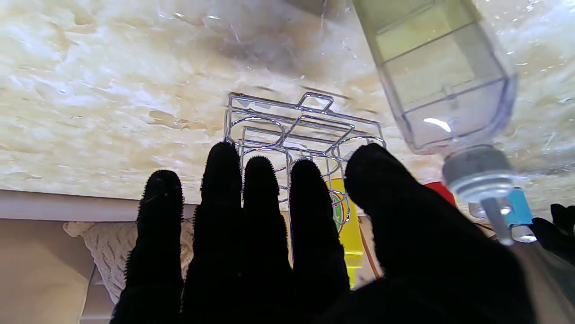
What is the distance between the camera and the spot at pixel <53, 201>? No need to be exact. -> Somewhere near 0.42 m.
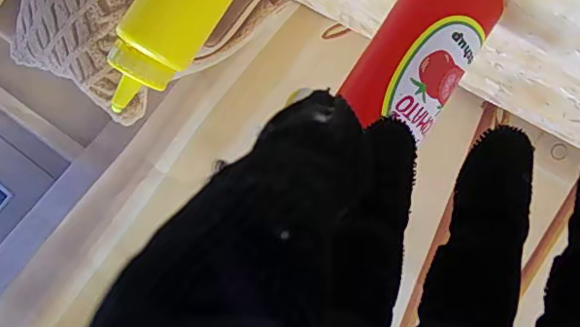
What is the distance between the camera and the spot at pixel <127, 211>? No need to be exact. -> Somewhere near 0.55 m.
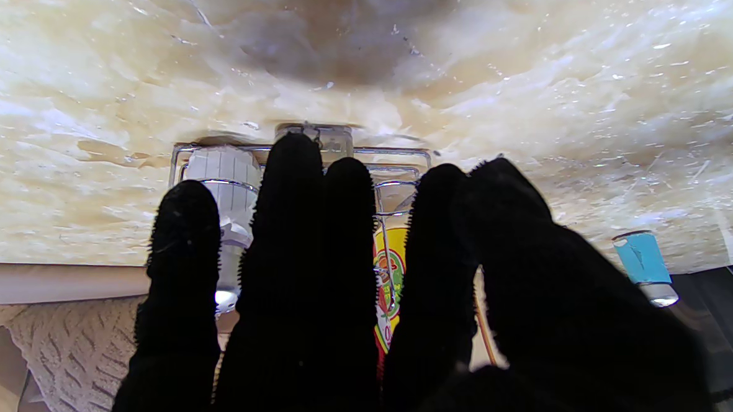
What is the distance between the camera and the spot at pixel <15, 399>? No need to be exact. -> Somewhere near 0.30 m.
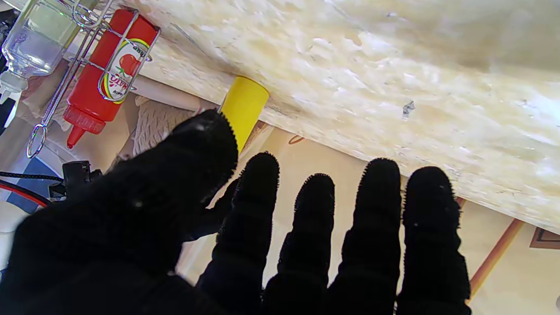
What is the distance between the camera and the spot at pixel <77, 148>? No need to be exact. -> Somewhere near 0.70 m.
